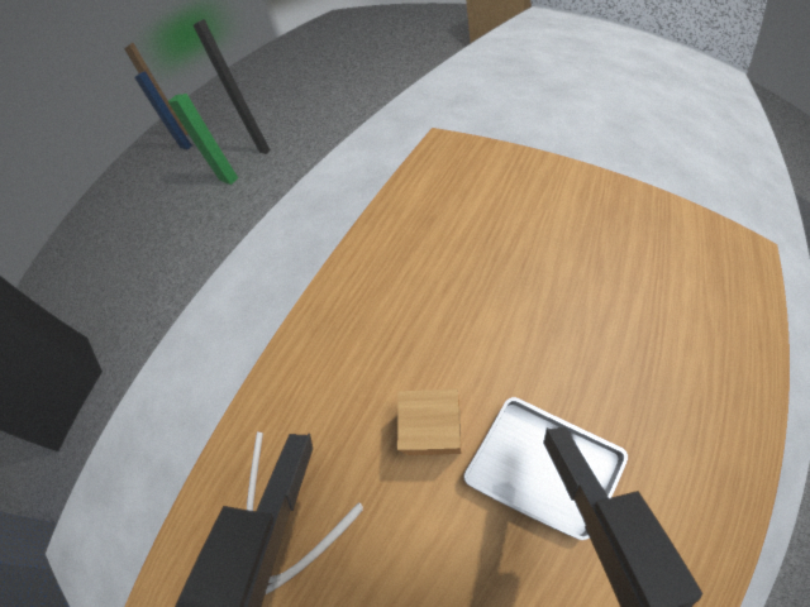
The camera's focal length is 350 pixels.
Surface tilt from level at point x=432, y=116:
0 degrees
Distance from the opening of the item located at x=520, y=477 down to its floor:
1.0 cm
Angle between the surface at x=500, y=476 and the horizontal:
0 degrees
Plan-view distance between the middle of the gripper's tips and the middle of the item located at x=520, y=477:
6.2 cm
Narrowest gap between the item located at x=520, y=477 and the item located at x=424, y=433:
0.8 cm
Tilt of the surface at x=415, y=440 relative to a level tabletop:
0 degrees
